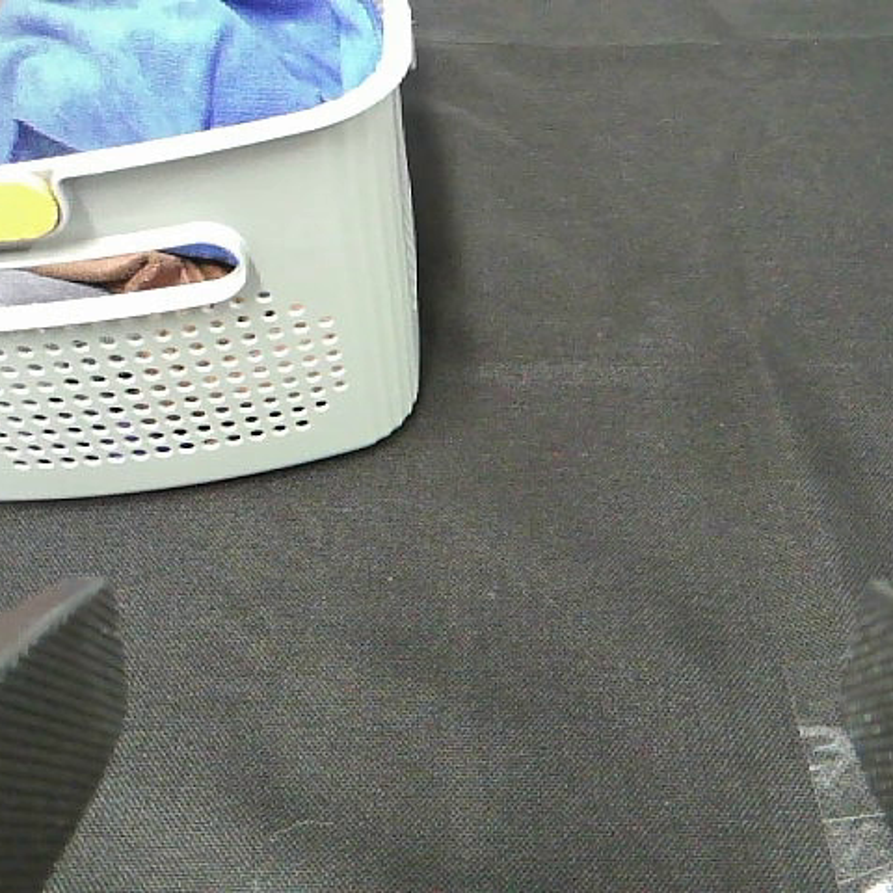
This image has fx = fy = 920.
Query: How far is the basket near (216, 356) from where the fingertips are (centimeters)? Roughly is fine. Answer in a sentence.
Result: The gap between the jaw tips and the basket near (216, 356) is about 28 cm.
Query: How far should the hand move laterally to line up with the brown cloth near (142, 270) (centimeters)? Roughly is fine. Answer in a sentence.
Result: I need to move sideways to line up with the brown cloth near (142, 270), and the move is 13 cm to the left.
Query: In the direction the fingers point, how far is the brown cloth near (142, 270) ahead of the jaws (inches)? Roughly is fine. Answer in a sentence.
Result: The gripper's remaining advance to be level with the brown cloth near (142, 270) is 10 in.
